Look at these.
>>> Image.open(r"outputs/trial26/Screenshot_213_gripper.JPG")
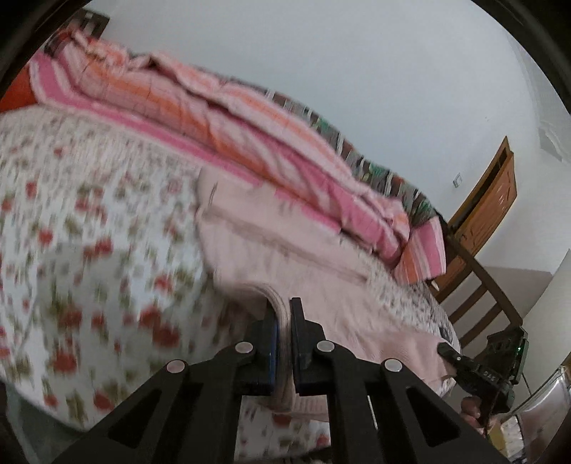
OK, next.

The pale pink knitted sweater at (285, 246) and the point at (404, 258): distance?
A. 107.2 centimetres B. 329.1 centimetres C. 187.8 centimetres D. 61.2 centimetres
D. 61.2 centimetres
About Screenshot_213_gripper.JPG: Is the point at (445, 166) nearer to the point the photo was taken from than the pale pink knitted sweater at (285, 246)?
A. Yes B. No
B. No
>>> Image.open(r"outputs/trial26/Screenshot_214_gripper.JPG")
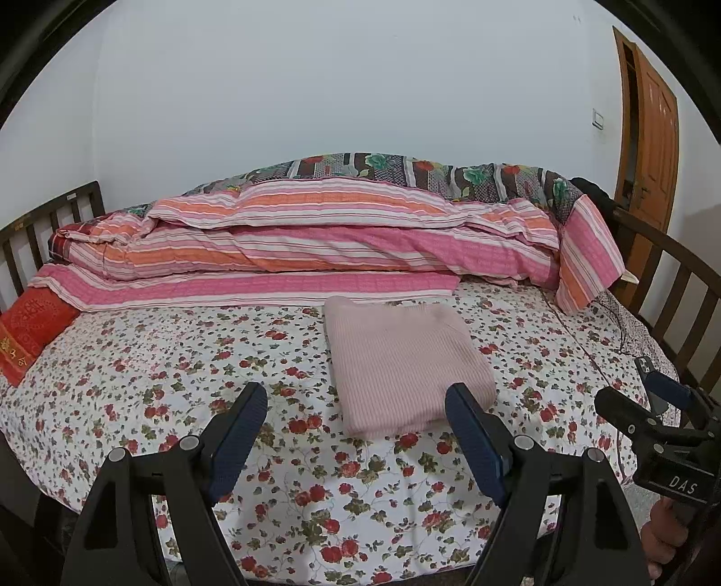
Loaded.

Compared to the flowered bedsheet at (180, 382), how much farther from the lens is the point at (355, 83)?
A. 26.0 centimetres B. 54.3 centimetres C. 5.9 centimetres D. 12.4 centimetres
A. 26.0 centimetres
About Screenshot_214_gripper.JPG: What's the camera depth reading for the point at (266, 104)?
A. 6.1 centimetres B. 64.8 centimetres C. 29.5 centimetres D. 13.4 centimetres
B. 64.8 centimetres
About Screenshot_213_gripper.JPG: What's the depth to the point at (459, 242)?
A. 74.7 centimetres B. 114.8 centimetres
A. 74.7 centimetres
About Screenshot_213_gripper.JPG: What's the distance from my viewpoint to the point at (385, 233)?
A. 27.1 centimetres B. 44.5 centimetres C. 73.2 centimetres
C. 73.2 centimetres
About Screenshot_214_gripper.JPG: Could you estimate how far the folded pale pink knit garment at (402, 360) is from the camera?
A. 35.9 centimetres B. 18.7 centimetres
A. 35.9 centimetres
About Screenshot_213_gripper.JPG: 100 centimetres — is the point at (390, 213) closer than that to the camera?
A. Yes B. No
A. Yes
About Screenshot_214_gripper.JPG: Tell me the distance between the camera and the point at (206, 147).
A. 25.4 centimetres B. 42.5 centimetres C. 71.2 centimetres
C. 71.2 centimetres
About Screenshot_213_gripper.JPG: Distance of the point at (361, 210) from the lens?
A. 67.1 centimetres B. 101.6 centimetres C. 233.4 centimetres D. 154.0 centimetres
A. 67.1 centimetres
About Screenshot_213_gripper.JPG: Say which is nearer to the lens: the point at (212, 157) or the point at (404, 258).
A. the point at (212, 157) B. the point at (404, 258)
A. the point at (212, 157)
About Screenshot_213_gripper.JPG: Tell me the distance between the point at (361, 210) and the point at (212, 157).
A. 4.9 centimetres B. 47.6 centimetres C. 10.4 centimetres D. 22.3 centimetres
B. 47.6 centimetres
